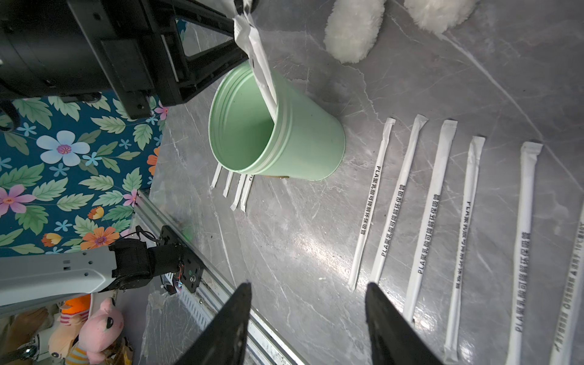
Moving straight along its axis, the tool tip reaches the level of the straws at (395, 210) after 16 cm.
Relative to the end effector, the straws at (395, 210) falls on the right.
